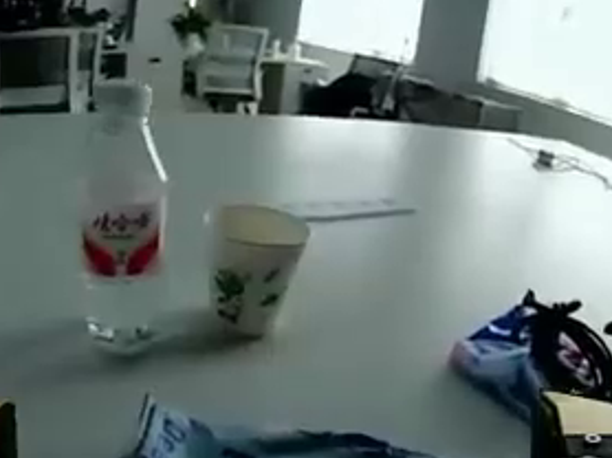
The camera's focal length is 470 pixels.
**Question:** Ignore everything else; how wide is the paper cup @ (249,254)?
**Answer:** approximately 0.056 metres

**Question:** What distance is the paper cup @ (249,254) from the camera at?
**Answer:** approximately 0.301 metres

**Question:** Can you estimate how long the paper cup @ (249,254) is?
**Answer:** approximately 0.090 metres

